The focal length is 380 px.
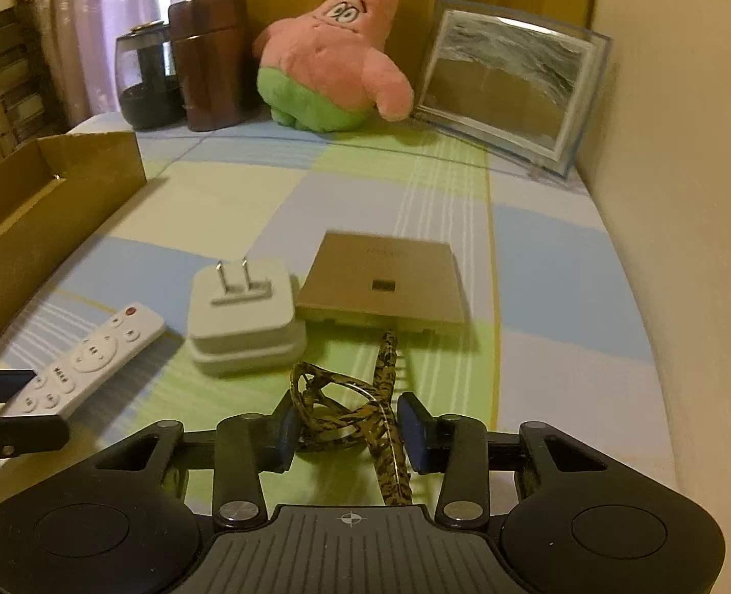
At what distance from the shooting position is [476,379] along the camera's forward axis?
187mm

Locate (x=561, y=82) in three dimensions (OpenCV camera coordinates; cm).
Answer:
(20.4, -22.2, 31.2)

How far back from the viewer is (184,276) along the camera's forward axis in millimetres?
237

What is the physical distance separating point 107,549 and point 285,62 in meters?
0.428

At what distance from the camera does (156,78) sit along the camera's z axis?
430mm

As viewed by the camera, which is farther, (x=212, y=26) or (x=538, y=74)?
(x=212, y=26)

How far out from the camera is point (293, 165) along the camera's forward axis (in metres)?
0.356

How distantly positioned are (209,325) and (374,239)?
112mm

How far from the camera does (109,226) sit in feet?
0.935

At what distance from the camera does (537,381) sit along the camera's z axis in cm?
18.7

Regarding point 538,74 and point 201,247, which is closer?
point 201,247

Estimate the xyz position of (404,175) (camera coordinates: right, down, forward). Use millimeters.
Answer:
(37, -113, 344)

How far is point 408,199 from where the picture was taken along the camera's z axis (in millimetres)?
313

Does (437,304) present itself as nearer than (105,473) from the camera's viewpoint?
No

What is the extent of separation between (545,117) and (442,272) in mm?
258

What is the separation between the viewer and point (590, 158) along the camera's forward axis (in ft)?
1.194

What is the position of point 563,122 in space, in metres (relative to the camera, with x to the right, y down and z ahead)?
(0.205, -0.180, 0.326)

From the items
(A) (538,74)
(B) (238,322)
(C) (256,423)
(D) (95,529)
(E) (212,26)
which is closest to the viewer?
(D) (95,529)

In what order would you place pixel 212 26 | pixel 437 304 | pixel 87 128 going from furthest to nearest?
1. pixel 87 128
2. pixel 212 26
3. pixel 437 304

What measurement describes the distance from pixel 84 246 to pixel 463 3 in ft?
1.590

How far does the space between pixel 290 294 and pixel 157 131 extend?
18.11 inches

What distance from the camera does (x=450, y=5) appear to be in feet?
1.169

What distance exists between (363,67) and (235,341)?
0.325 m
